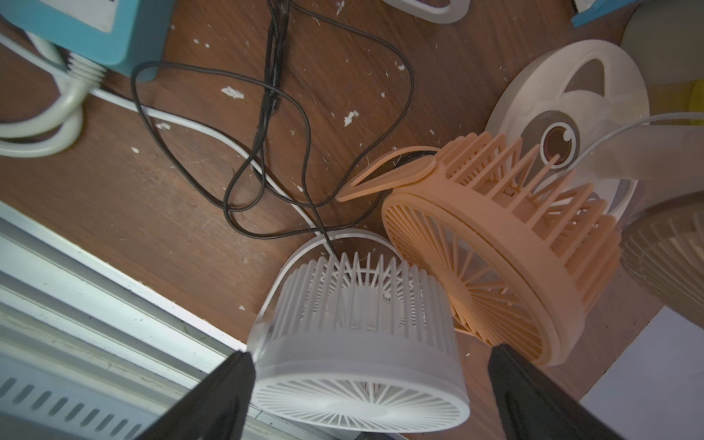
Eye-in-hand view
> If the image were displayed upside down on a monitor, which of the orange fan located at (519, 249) or the white fan located at (358, 365) would a viewer see further down the screen?
the orange fan
> Which half of the photo, right or left, would you crop off to keep the orange fan located at (519, 249)?
left
> Switching this landscape shot to portrait by rotating it 90 degrees to the left, is the orange fan located at (519, 249) below or above the white fan located at (358, 365)?
above
